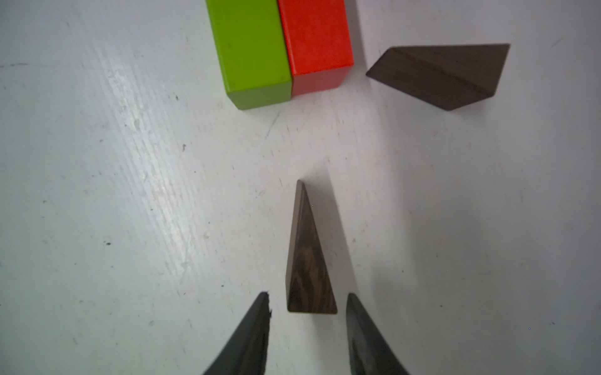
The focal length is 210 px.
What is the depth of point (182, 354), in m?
0.130
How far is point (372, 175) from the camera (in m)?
0.135
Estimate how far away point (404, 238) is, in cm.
14.1
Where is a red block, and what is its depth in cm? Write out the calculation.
Pixel: (314, 20)
Endpoints: (287, 47), (349, 38)
Span in the image = √((349 - 287)² + (47 - 38)²) = 63 px
True span ≈ 3.0 cm
Distance = focal length · true span / span in the image = 210 · 3.0 / 63 = 10.0 cm
